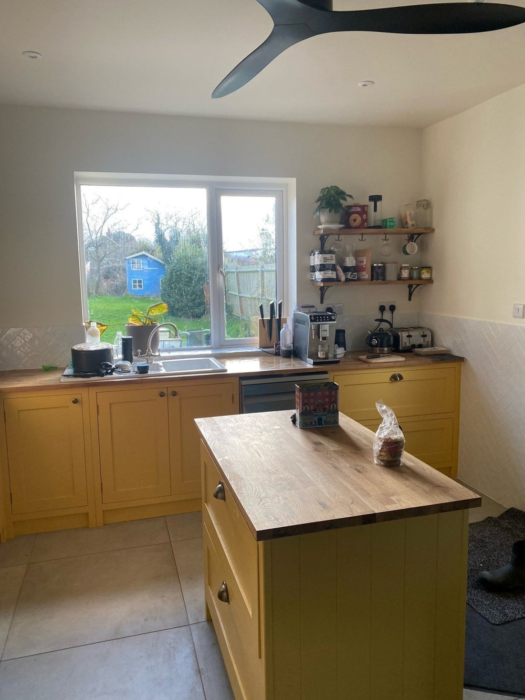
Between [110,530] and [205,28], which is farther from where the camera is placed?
[110,530]

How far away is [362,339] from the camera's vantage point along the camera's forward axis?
13.1 feet

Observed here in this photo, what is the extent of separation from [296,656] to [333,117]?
3314 millimetres

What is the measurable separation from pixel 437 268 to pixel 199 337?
6.13ft

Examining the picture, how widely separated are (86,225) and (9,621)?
2433 millimetres

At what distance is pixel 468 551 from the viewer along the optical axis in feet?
8.92

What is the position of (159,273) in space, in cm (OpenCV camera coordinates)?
(-75, -56, 371)

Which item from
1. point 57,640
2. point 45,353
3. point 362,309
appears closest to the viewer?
point 57,640

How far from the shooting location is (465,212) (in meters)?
3.50

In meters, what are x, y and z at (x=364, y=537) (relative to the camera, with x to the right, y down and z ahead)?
(0.27, 0.49, 1.33)

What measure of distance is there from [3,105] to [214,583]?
301cm

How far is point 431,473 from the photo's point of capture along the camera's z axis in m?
1.52

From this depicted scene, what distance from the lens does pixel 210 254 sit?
3783mm

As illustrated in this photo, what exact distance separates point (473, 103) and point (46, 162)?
2756mm

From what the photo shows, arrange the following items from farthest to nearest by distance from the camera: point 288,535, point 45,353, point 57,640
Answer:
point 45,353, point 57,640, point 288,535

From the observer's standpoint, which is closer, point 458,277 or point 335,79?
point 335,79

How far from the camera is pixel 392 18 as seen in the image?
4.95ft

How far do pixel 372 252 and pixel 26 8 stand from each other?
2648 mm

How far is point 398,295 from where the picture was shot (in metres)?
4.04

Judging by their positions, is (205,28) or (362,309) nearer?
(205,28)

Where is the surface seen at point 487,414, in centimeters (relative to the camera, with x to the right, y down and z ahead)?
(148, 43, 337)

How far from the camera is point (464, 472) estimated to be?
3.62 m

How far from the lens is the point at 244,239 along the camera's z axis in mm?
3865
